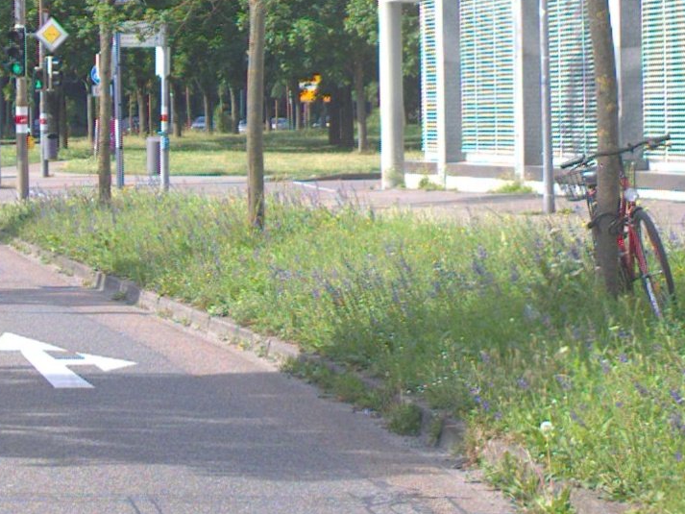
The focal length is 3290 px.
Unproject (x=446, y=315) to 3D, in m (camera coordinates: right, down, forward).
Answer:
(0.60, 0.33, 19.04)

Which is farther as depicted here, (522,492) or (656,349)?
(656,349)

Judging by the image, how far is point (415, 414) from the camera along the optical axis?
1716 cm

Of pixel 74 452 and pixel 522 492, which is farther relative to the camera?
pixel 74 452

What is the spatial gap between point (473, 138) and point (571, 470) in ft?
131

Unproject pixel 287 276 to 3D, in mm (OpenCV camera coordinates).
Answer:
(-418, 147, 25077)

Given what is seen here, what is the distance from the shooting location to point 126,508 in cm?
1320

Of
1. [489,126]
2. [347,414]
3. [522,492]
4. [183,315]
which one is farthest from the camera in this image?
[489,126]

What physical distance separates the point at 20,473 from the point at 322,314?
22.6ft

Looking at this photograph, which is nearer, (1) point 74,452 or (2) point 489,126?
(1) point 74,452

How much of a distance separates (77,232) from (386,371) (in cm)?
1920

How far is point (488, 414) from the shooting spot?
51.7 feet

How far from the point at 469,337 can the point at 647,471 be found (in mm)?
5876

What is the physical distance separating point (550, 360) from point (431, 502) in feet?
11.1

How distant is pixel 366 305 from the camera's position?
2190 cm

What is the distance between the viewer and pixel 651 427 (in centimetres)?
1327

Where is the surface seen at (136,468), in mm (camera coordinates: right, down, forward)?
(-921, 940, 14766)

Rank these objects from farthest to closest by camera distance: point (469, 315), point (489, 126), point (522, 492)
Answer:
point (489, 126)
point (469, 315)
point (522, 492)

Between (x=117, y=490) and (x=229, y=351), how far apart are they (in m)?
8.00

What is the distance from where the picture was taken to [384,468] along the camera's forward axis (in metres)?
14.7

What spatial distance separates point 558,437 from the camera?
14.2 meters

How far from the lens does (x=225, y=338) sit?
75.2ft

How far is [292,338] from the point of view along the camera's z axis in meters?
21.7
